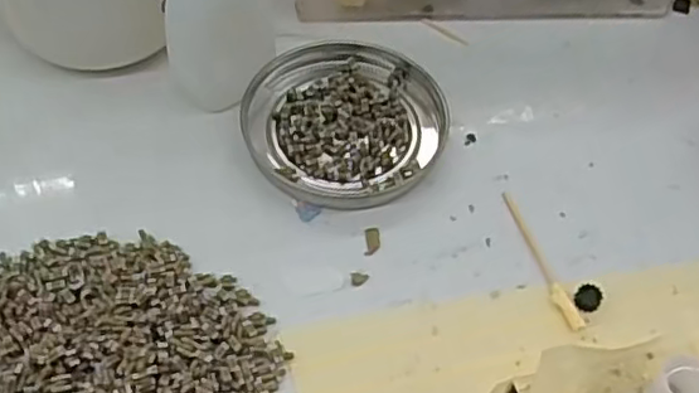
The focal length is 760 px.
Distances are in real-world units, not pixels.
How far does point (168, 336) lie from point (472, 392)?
9.8 centimetres

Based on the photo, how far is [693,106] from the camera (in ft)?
1.07

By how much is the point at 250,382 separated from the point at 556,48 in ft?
0.67

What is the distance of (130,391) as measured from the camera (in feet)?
0.74

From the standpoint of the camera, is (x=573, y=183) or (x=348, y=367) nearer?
(x=348, y=367)

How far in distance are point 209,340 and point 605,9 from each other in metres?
0.24

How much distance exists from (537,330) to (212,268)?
0.11 metres

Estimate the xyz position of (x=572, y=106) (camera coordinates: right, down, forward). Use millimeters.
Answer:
(94, -38, 320)

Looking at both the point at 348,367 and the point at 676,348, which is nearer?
the point at 676,348

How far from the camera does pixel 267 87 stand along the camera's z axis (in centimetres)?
30.6

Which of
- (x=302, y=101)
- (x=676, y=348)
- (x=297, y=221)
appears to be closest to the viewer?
(x=676, y=348)

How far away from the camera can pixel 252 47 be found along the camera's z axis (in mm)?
297

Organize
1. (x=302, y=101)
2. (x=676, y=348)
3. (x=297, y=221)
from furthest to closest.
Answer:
(x=302, y=101), (x=297, y=221), (x=676, y=348)

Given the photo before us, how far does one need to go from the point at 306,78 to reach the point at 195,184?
0.219 ft

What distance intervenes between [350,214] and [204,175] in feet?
0.19

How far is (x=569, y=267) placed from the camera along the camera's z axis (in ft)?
0.89

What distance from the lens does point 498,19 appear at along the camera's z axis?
34.7 centimetres

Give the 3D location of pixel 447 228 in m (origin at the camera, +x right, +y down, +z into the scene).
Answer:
(0.036, 0.012, 0.278)

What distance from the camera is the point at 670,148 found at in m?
0.31

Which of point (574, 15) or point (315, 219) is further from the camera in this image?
point (574, 15)

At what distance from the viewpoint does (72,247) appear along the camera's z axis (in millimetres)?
261

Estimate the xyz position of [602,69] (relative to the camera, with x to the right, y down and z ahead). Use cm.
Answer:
(11.2, -5.6, 33.6)

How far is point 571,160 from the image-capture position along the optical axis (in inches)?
11.91
